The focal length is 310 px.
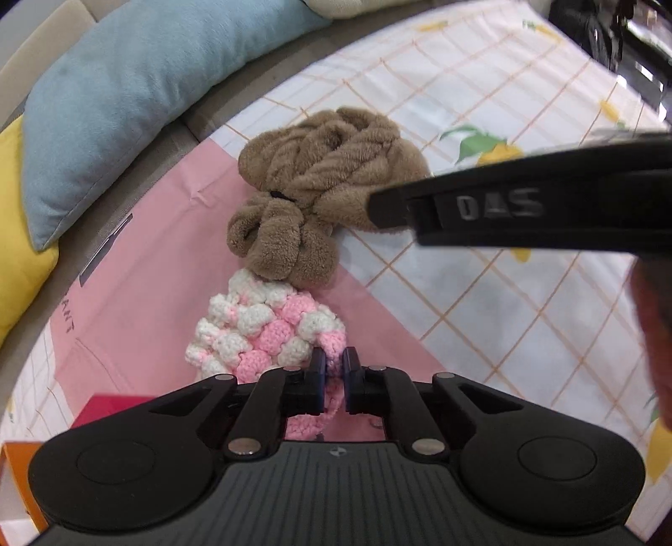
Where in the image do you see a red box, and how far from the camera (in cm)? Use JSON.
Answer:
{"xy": [105, 408], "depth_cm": 8.1}

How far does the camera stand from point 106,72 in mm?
211

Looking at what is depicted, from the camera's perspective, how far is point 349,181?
15.9 cm

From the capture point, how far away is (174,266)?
0.742ft

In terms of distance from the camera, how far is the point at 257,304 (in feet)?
0.537

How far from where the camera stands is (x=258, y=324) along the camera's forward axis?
158 millimetres

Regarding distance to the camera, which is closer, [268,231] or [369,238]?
[268,231]

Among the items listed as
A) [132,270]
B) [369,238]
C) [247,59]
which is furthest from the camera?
[247,59]

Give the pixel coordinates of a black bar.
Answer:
(525, 206)

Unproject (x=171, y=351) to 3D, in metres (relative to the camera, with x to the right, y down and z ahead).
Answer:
(-0.124, 0.053, 0.206)

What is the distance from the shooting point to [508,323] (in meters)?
0.175

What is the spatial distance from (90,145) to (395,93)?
298mm

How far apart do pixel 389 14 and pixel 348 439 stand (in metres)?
0.476

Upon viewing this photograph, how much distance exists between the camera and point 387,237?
0.675 feet

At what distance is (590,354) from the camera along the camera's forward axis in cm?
15.6

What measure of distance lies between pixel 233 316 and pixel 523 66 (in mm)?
374

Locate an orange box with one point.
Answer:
(17,475)

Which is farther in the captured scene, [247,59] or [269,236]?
[247,59]

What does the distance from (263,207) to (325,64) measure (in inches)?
8.53

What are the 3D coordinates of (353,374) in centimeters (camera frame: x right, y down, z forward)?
(0.6, 3.4, 11.0)
